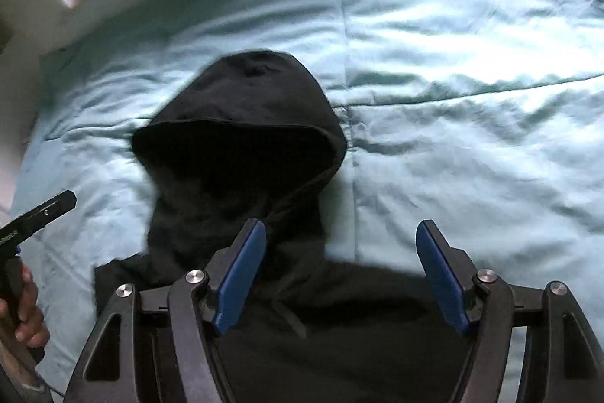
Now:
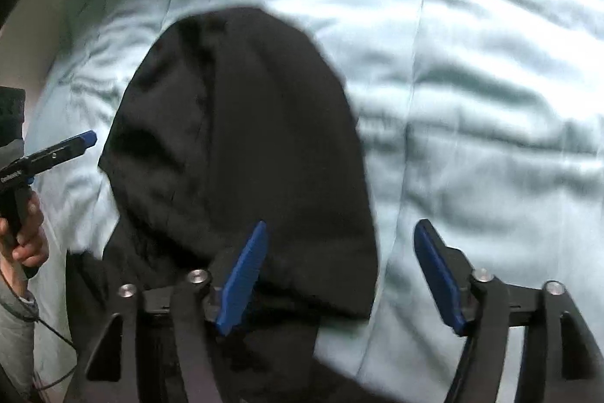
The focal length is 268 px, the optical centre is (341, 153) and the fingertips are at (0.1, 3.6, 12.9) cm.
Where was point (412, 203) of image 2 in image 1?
[359, 148]
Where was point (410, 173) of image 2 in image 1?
[353, 130]
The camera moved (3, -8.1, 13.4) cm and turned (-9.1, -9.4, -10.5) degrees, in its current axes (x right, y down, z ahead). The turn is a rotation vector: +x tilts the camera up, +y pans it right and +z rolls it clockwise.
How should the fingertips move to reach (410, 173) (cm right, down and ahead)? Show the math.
In image 1: (353, 130)
Lens distortion: small
With the camera's turn undone = (353, 130) rotated by (9.1, 9.4, 10.5) degrees = (407, 92)
Parallax in y = 92 - 173 = -81 px
Pixels from centre = 92 - 153 = -61 px
Depth = (focal length * move down - pixels from centre * move ahead) / parallax = (268 * (-8.1) - (-61) * 13.4) / (-81) = (-2170.8 - (-817.4)) / (-81) = -1353.4 / (-81) = 16.7 cm
Right of the camera = (x - centre x) * depth / focal length = (410 - 341) * 16.7 / 268 = 4.3 cm
Down from the camera = (y - centre y) * depth / focal length = (173 - 153) * 16.7 / 268 = 1.2 cm
From the fingertips = (right, down, depth) - fingertips = (4.3, 1.2, 16.7) - (0.1, 3.6, 12.9) = (4.2, -2.4, 3.8) cm
Between the fingers? no
